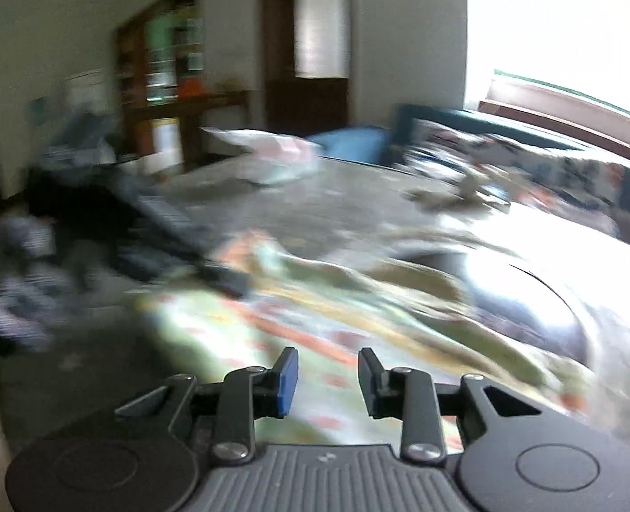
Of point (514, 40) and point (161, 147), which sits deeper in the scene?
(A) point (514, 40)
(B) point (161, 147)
B
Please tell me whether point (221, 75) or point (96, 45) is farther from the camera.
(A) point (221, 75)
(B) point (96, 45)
B
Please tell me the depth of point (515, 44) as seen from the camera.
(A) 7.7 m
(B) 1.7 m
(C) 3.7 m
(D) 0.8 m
B
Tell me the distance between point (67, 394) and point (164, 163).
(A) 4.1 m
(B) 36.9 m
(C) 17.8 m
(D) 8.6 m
A
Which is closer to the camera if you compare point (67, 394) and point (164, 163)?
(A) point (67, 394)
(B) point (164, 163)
A
